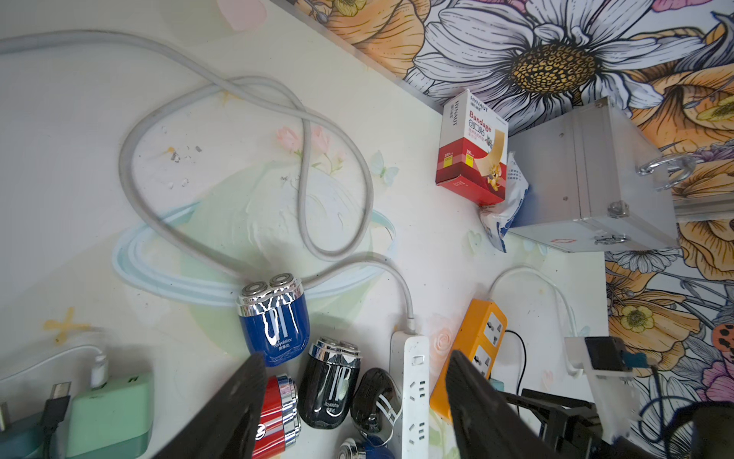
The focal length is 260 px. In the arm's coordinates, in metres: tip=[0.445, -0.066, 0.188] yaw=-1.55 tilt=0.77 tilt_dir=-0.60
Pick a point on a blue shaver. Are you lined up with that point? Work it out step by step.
Blue shaver: at (274, 321)
Going straight down, the gripper lands at: (278, 307)
Offset right in the image ≈ -0.002 m
Offset up in the image ≈ -0.011 m
Image right, in the arm's axes = (cos(yaw), sin(yaw)) = (cos(-1.55), sin(-1.55)) = (0.021, -1.000)
Image up, in the arm's axes = (-sin(yaw), cos(yaw)) = (1.000, 0.021)
Move = offset right * image right + offset up * image up = -0.002 * (0.021, -1.000) + (-0.011) * (1.000, 0.021) = (-0.011, 0.002) m
Goal = tip + move = (0.445, -0.066) + (-0.011, 0.002) = (0.434, -0.064) m
Length of the move = sqrt((-0.011)^2 + 0.002^2) = 0.011 m
Lined up (within 0.02 m)? 0.011 < 0.02, so yes
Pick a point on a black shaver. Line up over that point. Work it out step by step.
Black shaver: at (330, 389)
Going straight down, the gripper lands at: (278, 307)
Offset right in the image ≈ 0.052 m
Offset up in the image ≈ -0.075 m
Image right, in the arm's axes = (cos(yaw), sin(yaw)) = (cos(-1.55), sin(-1.55)) = (0.021, -1.000)
Image up, in the arm's axes = (-sin(yaw), cos(yaw)) = (1.000, 0.021)
Move = offset right * image right + offset up * image up = 0.052 * (0.021, -1.000) + (-0.075) * (1.000, 0.021) = (-0.074, -0.054) m
Goal = tip + move = (0.445, -0.066) + (-0.074, -0.054) = (0.371, -0.120) m
Length of the move = sqrt((-0.074)^2 + (-0.054)^2) = 0.092 m
Lined up already (within 0.02 m)? 0.092 >= 0.02, so no
